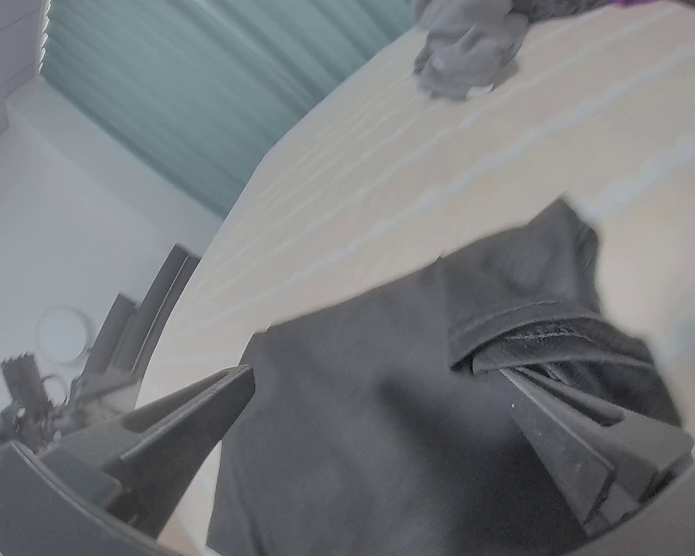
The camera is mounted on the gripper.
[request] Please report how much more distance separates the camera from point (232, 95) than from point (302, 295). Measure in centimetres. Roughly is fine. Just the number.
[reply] 111
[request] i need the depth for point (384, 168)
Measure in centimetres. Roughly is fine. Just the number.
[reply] 27
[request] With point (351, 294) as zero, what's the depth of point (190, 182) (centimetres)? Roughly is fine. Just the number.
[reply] 191
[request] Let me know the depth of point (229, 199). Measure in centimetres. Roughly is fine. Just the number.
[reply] 226
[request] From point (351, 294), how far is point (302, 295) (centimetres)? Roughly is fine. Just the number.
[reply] 7
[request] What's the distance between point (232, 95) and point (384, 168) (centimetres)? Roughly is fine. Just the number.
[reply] 173
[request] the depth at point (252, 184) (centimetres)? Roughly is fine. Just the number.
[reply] 104
